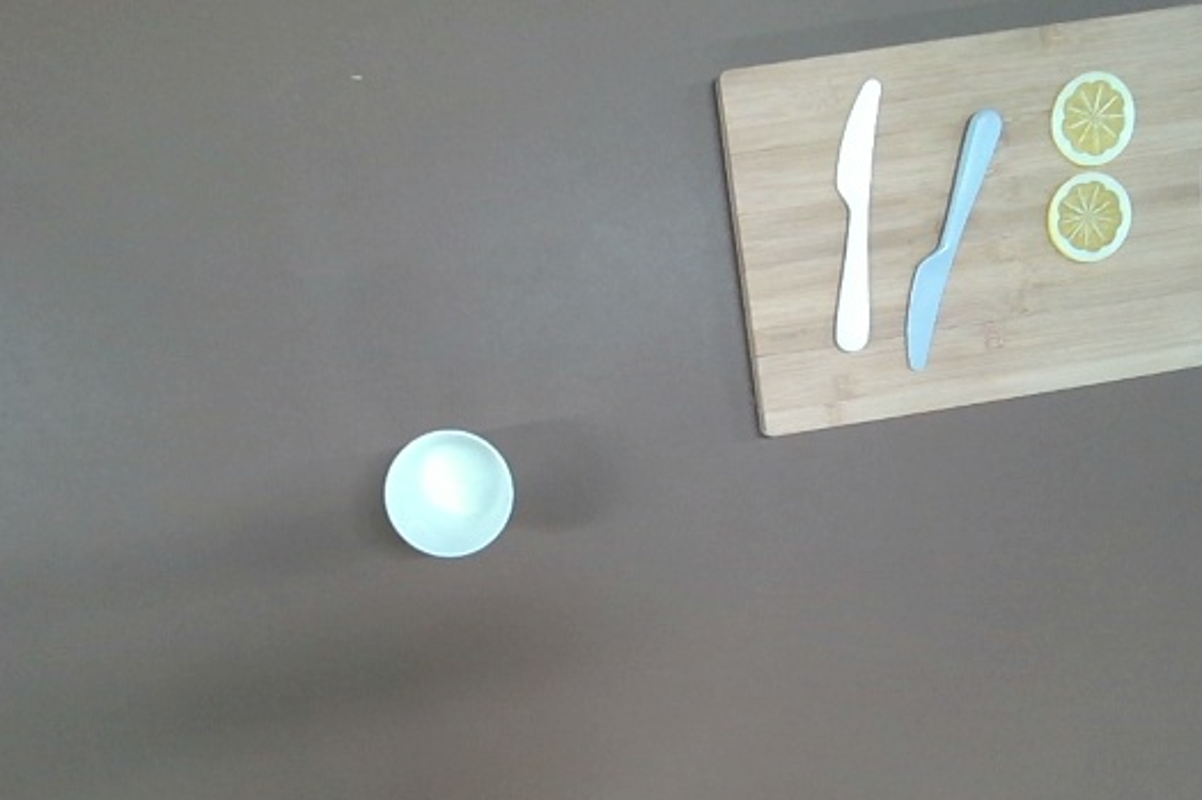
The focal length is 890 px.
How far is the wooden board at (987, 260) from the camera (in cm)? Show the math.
Real size ~ 23.7 cm
Endpoints: (957, 40), (1007, 396)
Size in pixels = sqrt((1007 - 957)**2 + (396 - 40)**2) = 359 px
Depth = focal length * real size / size in pixels = 890 * 23.7 / 359 = 58.8 cm
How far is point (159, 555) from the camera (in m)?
0.603
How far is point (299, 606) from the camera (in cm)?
61.6
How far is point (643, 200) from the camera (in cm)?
58.8
